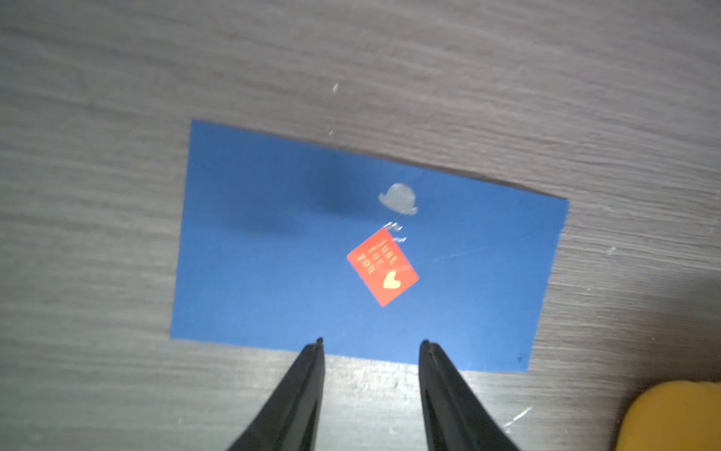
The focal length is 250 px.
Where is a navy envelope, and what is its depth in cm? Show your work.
Position in the image: (284, 205)
Edge pixels: (181, 229), (550, 270)
Size in pixels = √((550 - 181)² + (270 - 229)²) = 371 px
True size ≈ 21.8 cm
Distance = focal length × true size / size in pixels = 250 × 21.8 / 371 = 14.7 cm
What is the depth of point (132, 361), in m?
0.136
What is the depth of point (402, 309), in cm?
15.2
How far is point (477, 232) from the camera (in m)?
0.152
